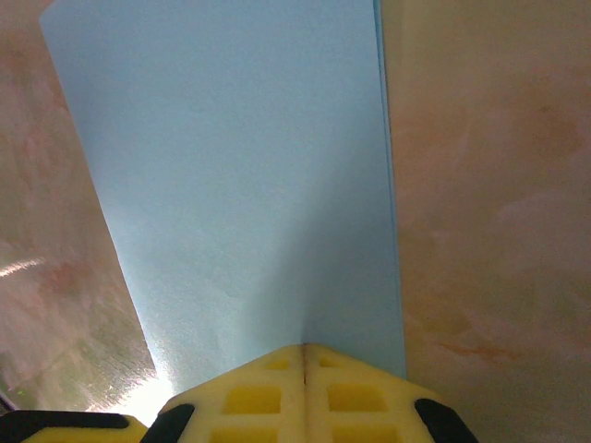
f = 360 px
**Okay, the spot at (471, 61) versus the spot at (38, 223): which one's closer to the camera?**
The spot at (471, 61)

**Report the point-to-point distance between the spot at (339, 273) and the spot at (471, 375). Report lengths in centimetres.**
3.3 centimeters

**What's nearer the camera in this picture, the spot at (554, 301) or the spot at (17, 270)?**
The spot at (554, 301)

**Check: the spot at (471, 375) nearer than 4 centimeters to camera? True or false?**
False

